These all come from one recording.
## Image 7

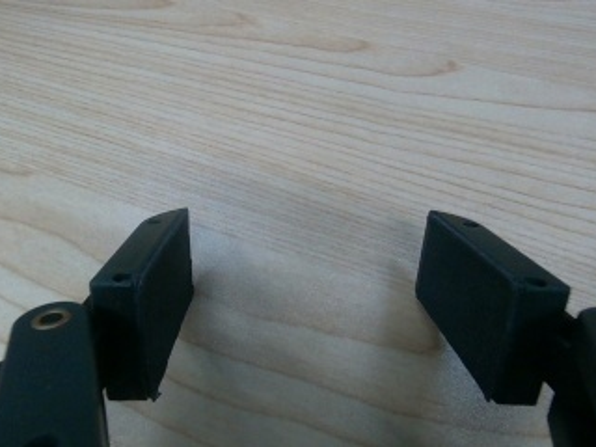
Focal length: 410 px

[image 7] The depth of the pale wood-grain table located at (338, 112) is 5.7 inches.
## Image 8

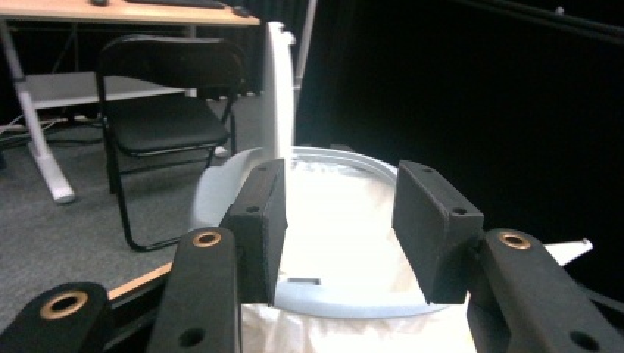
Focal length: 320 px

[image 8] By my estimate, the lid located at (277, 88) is 5.5 inches from the camera.
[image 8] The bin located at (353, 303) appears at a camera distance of 7.6 inches.
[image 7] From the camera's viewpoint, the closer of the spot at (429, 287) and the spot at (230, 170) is the spot at (429, 287).
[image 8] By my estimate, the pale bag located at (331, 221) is 10.7 inches from the camera.
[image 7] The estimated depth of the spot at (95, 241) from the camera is 4.5 inches.
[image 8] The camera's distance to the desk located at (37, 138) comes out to 56.8 inches.
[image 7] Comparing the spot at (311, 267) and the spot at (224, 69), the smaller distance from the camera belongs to the spot at (311, 267).
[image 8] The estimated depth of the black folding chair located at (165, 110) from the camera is 49.3 inches.
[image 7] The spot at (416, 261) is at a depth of 4.7 inches.
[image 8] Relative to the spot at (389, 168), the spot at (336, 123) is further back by 51.5 inches.
